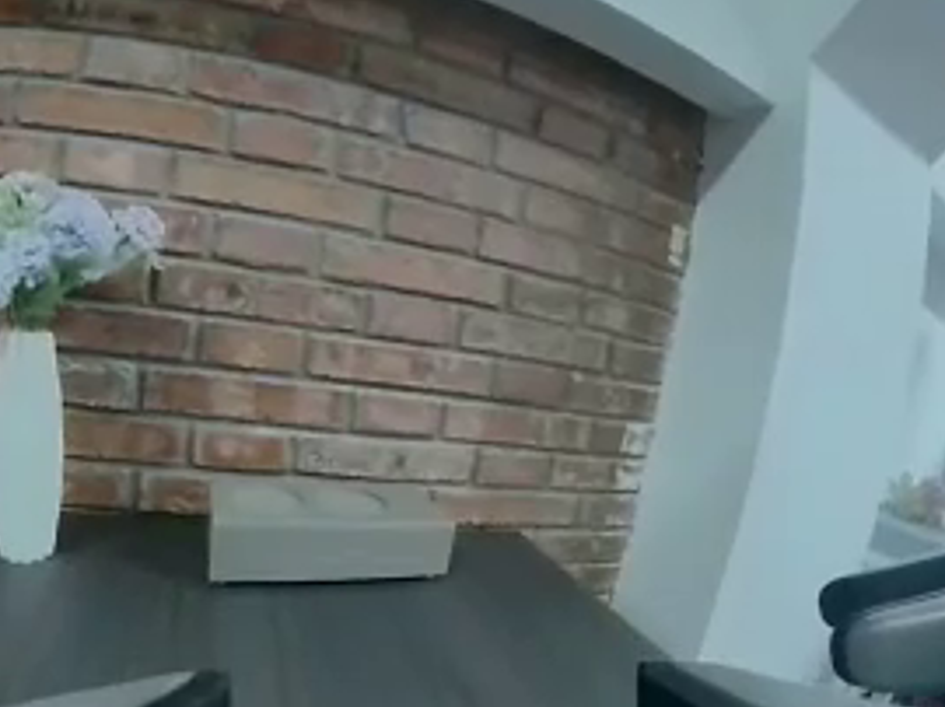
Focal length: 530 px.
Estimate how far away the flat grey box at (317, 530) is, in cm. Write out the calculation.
Real span ≈ 23.5 cm
Edges: (211, 530), (453, 530)
Span in the image = 453 − 211 = 242 px
Distance = focal length × real span ÷ span in the image = 530 × 23.5 ÷ 242 = 51.5 cm
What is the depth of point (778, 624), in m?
0.734
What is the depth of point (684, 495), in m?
0.738
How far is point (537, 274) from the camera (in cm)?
67.9
